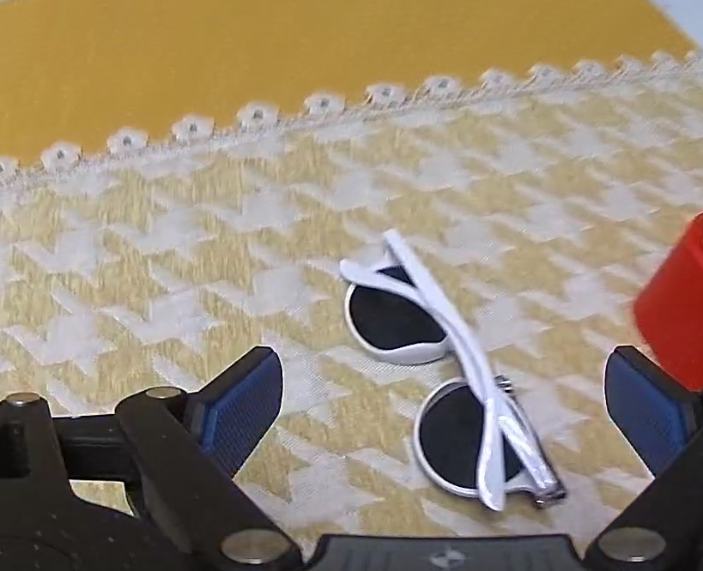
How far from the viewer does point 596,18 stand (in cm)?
40.7

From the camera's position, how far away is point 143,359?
0.799ft

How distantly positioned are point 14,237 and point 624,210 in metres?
0.299

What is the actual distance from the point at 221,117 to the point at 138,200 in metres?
0.066

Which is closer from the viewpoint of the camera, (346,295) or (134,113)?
(346,295)

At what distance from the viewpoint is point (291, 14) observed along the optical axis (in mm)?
373

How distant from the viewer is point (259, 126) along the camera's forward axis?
31.7 centimetres

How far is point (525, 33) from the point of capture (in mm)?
383

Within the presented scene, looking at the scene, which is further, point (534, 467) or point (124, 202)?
point (124, 202)

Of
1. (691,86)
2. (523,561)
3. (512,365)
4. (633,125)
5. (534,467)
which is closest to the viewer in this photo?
(523,561)

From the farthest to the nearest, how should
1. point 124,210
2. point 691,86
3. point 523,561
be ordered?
point 691,86, point 124,210, point 523,561

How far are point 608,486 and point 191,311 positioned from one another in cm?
17.8

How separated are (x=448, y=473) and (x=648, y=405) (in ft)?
0.368

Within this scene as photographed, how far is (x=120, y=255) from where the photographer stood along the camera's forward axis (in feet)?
0.882

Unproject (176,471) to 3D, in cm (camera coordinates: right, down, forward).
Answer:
(-2.3, 2.4, 7.9)

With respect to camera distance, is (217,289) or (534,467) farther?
(217,289)

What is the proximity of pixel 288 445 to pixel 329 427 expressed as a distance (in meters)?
0.017

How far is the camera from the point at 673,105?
0.358 metres

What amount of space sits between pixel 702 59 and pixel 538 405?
31.3cm

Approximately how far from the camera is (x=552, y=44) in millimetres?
381

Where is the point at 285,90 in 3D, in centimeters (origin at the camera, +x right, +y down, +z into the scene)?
(-3.7, -10.3, 33.3)

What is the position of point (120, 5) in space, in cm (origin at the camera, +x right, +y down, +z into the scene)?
(-15.5, -17.3, 36.8)

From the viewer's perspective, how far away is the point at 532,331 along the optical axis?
0.863ft
